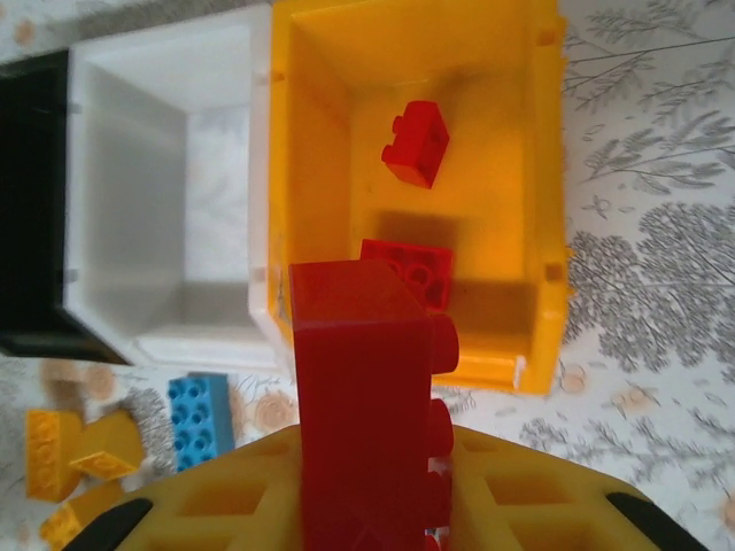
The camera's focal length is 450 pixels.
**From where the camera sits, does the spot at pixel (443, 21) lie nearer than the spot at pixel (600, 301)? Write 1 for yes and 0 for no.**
1

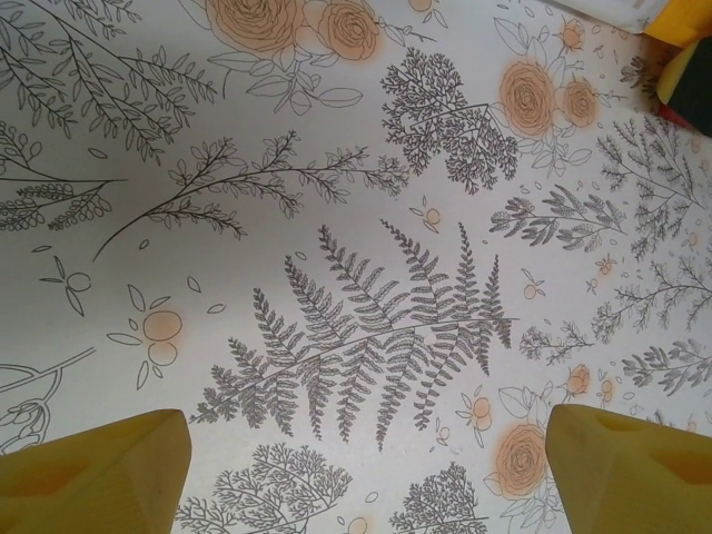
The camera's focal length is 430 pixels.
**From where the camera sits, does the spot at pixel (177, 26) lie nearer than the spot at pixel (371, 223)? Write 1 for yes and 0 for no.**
1

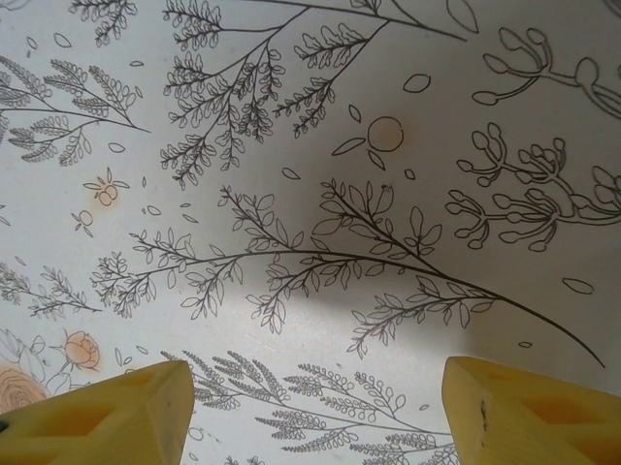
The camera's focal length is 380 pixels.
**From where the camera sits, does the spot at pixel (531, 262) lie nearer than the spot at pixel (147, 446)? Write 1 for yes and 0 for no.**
0

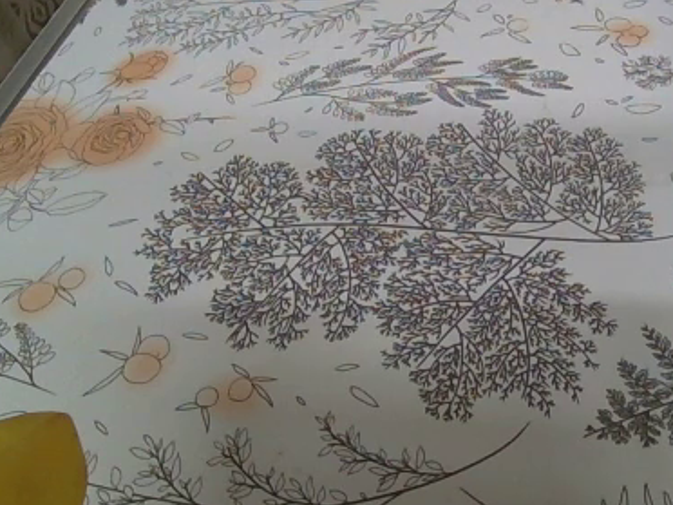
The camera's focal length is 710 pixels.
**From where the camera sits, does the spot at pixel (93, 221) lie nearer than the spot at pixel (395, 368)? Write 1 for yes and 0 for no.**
0

